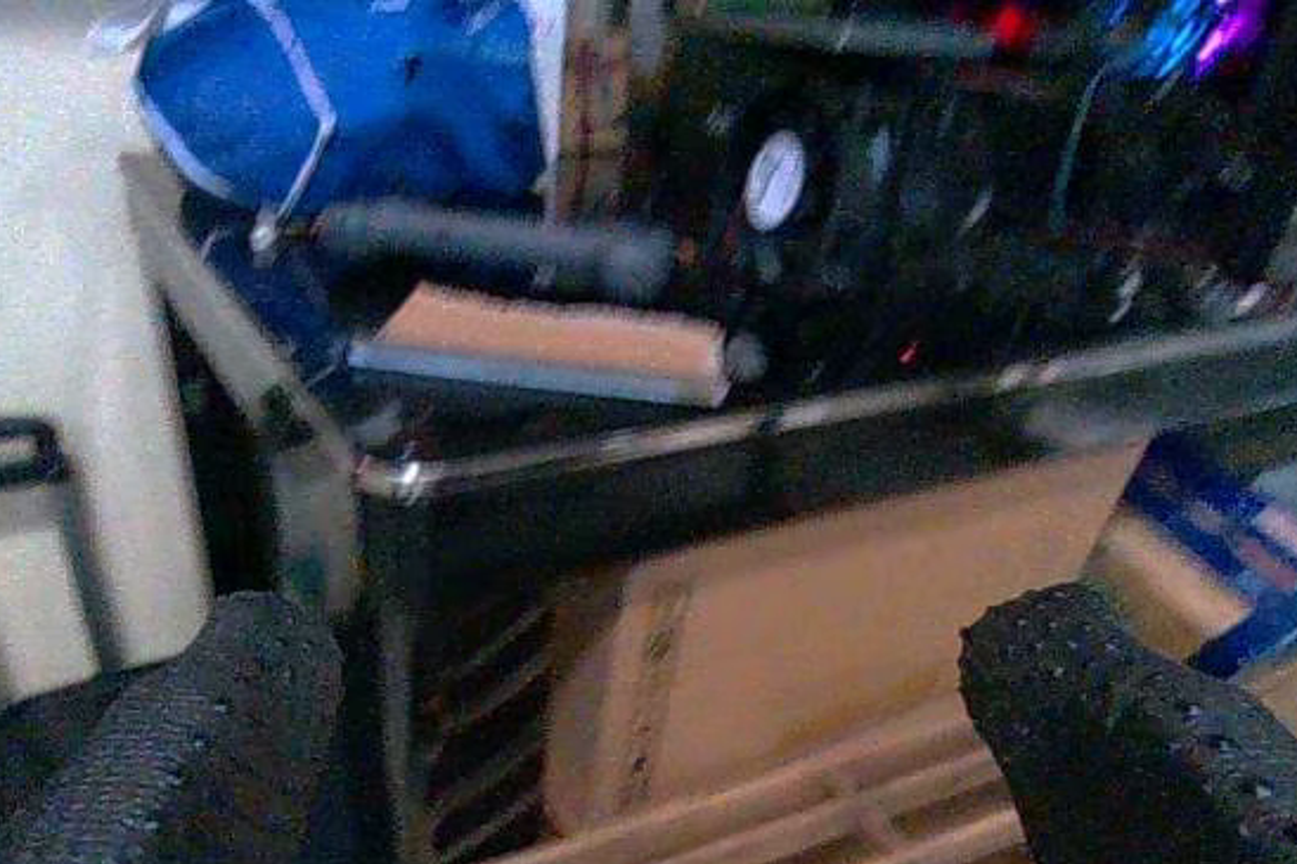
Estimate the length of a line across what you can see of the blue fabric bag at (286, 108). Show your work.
Physical span ~ 27.6 cm
Edge pixels: (143, 108), (536, 108)
Span in pixels = 536 - 143 = 393 px
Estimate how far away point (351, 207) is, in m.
0.526
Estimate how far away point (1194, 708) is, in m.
0.076
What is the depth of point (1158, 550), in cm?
73.9
